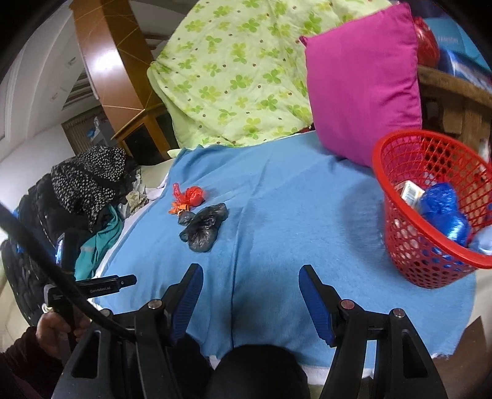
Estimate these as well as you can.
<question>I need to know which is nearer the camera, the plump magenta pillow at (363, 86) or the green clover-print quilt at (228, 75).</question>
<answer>The plump magenta pillow.</answer>
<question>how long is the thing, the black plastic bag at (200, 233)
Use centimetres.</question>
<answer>11.8 centimetres.</answer>
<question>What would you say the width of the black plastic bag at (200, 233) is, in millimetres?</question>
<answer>61 millimetres.</answer>
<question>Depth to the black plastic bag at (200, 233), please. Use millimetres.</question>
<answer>362 millimetres.</answer>
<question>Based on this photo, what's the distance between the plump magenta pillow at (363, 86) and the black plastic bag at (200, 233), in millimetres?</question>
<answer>423 millimetres.</answer>
